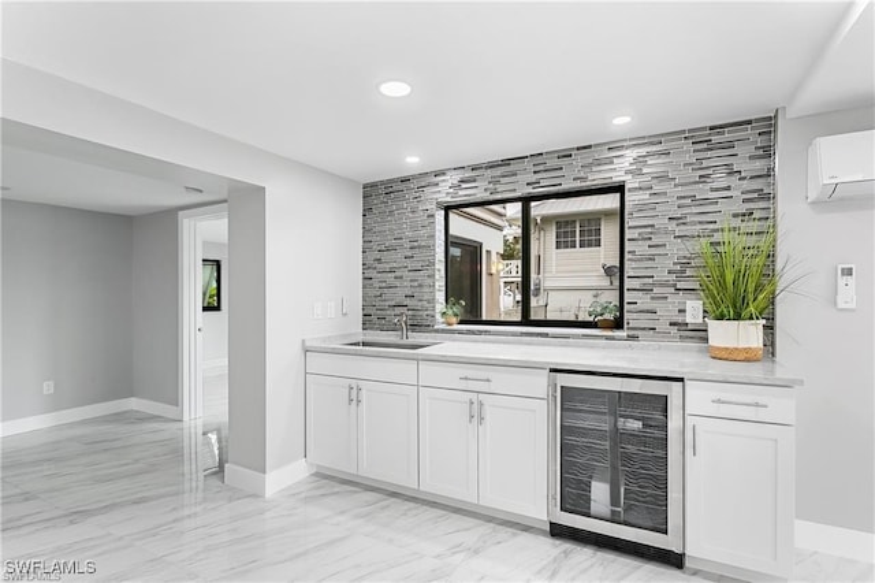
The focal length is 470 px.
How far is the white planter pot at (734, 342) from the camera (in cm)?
234.8
